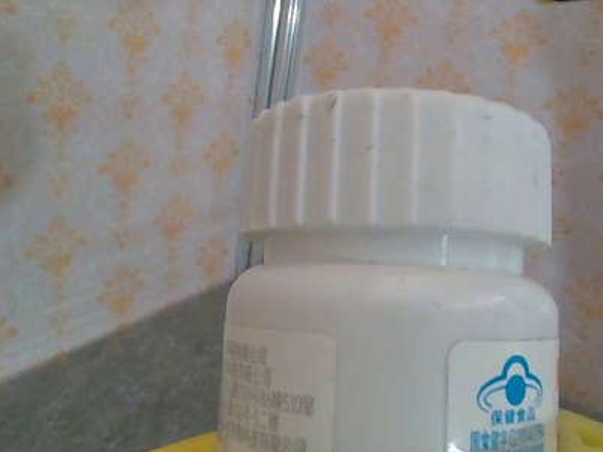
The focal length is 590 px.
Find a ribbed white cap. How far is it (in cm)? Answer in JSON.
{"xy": [365, 157], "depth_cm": 6.2}
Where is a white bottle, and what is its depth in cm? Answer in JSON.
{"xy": [389, 393], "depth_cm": 5.7}
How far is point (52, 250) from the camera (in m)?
0.491
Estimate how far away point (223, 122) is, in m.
0.663
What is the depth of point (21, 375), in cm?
48.0
